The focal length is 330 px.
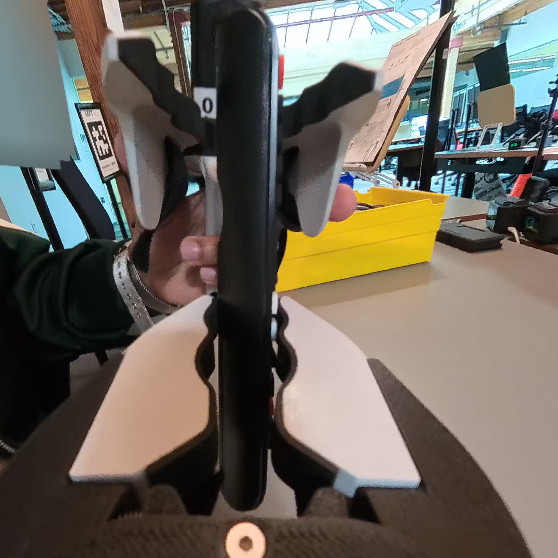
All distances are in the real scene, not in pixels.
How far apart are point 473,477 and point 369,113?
11.9 centimetres

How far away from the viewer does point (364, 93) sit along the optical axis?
11.8cm

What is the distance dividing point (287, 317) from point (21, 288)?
0.31 metres

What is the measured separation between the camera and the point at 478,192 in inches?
134.05

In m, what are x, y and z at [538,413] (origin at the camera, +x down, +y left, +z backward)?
(0.101, -0.189, -0.251)

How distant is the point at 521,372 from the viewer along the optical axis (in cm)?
29.5

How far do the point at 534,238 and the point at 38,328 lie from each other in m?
0.74

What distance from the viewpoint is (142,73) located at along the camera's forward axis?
0.11 meters

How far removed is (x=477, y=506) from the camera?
59 millimetres

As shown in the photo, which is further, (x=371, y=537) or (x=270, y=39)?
(x=270, y=39)

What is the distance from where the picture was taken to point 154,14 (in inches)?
207.99

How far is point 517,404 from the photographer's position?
10.23 inches

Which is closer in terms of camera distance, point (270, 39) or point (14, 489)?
point (14, 489)

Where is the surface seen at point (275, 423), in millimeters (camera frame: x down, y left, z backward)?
(34, 1, -72)

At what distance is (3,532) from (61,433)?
0.02 metres

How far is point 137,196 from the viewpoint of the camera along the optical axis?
0.14m

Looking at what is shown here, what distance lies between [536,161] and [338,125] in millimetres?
2413

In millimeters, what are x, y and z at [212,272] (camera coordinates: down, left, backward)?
(-2, 42, -198)

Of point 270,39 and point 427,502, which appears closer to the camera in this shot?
point 427,502

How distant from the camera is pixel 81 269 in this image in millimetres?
304

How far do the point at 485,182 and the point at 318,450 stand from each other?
3857 millimetres
